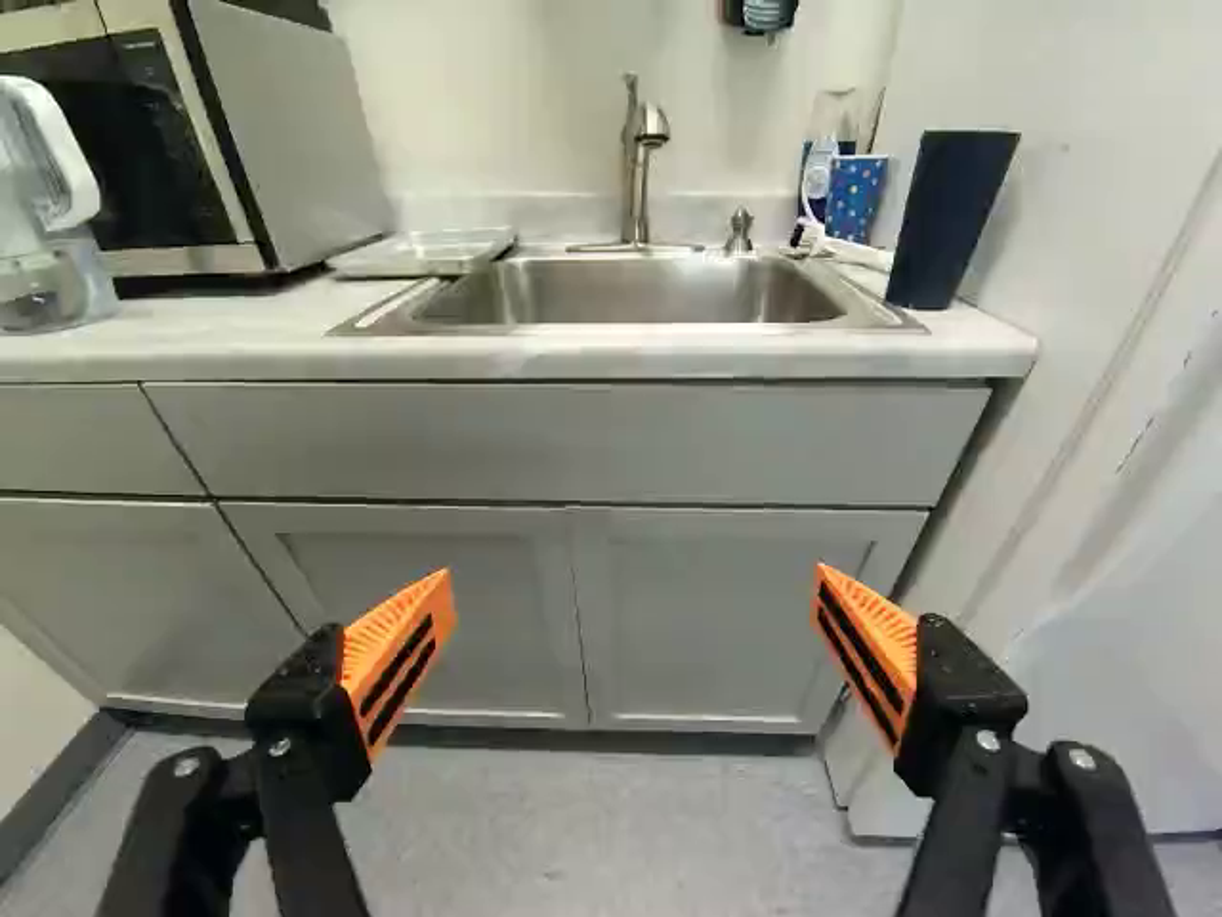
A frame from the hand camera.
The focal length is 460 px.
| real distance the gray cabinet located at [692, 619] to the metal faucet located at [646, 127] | 0.685 m |
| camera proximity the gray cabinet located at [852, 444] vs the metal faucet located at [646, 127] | The gray cabinet |
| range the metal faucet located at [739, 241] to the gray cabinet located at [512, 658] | 0.838 m |
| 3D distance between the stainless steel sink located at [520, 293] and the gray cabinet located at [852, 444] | 0.643 m |
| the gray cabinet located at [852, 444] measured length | 0.897 m |
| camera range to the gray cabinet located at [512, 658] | 0.759 m |
